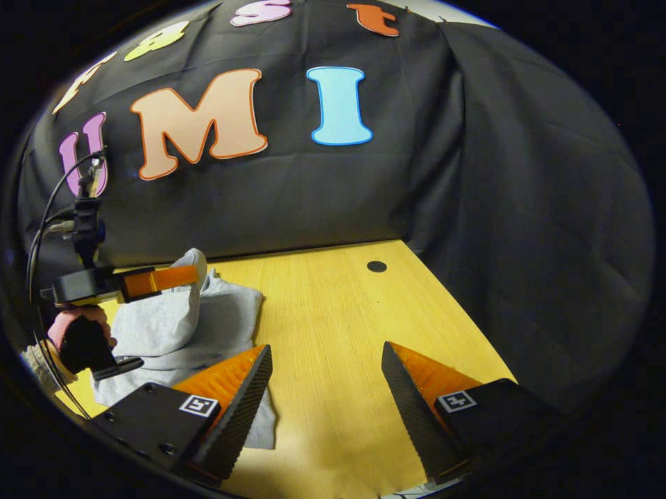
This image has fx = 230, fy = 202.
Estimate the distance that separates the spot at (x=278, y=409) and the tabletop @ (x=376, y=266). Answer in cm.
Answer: 46.2
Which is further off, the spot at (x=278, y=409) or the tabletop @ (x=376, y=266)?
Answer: tabletop @ (x=376, y=266)
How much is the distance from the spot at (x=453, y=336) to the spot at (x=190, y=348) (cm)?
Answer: 50.2
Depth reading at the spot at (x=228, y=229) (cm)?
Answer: 59.1
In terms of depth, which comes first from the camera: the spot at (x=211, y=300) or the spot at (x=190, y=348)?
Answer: spot at (x=190, y=348)
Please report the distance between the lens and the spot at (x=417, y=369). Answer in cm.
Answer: 10.1
